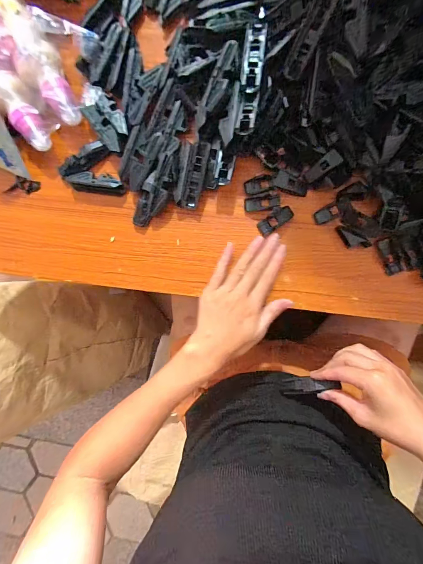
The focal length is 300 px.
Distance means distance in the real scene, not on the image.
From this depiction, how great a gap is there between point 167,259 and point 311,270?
0.174 m

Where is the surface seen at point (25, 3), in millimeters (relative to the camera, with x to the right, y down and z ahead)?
(-210, -314, 338)

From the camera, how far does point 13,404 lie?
618mm

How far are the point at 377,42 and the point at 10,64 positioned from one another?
38.3 centimetres

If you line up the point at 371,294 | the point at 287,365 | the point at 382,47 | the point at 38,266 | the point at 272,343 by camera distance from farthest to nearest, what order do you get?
the point at 272,343 → the point at 287,365 → the point at 38,266 → the point at 371,294 → the point at 382,47

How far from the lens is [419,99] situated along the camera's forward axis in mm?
283

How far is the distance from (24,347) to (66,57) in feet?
1.689

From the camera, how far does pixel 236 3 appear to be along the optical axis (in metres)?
0.323

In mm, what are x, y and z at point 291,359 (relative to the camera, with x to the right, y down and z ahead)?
(126, 123, 474)

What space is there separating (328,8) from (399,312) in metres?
0.311

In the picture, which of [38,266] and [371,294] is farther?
[38,266]

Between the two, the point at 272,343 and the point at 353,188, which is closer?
the point at 353,188

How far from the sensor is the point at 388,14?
0.272 m

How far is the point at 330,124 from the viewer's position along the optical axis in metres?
0.312

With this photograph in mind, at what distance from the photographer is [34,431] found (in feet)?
3.831

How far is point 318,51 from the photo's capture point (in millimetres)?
287

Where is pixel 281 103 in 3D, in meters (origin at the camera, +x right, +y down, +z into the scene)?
(0.074, -0.190, 0.318)

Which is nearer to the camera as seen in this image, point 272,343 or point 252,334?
point 252,334

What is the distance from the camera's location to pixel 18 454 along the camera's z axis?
1251 millimetres

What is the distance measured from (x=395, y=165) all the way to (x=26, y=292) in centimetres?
66.7

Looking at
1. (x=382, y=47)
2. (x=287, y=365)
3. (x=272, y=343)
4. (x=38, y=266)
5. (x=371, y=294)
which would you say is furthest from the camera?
(x=272, y=343)

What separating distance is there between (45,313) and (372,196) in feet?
2.111

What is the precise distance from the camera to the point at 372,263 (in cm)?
33.8
